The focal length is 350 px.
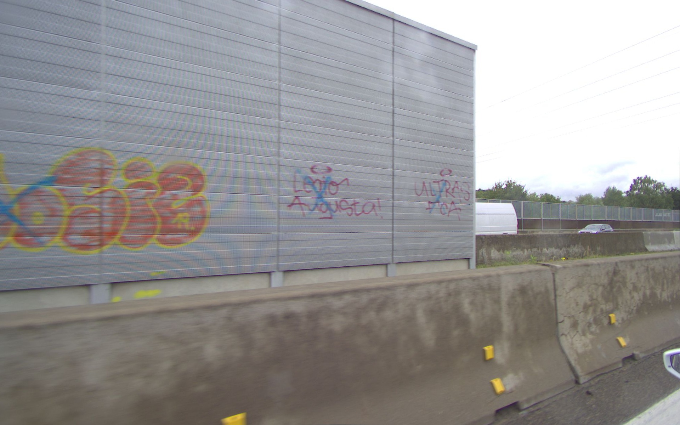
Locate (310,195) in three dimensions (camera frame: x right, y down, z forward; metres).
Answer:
(-0.47, -0.27, 5.04)

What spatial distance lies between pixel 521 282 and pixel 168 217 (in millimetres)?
3799

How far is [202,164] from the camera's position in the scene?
4297 millimetres

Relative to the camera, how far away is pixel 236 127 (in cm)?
448

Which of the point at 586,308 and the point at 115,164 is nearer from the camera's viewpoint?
the point at 586,308

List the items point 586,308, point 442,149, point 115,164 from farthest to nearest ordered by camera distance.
1. point 442,149
2. point 115,164
3. point 586,308

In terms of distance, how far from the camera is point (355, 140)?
5.40 meters

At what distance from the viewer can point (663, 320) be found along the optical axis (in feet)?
14.3

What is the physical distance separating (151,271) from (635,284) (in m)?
5.68

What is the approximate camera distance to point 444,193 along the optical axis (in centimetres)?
641

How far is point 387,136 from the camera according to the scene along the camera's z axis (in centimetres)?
573

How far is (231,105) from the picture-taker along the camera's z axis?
449 cm

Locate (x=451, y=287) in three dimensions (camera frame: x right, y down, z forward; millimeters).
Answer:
(804, 512, 2580)

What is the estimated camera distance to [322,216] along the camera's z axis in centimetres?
513

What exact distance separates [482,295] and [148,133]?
3.85 m

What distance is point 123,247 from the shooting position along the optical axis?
3.87m

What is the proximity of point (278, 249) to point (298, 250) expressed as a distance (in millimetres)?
308

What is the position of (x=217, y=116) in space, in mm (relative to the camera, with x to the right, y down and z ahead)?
(-1575, -1197, 4395)

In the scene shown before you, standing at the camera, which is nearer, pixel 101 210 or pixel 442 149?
pixel 101 210

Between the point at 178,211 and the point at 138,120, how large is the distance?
107 centimetres

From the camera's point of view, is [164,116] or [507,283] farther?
[164,116]

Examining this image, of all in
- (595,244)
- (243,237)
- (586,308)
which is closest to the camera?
(586,308)

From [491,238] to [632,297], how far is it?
25.0ft
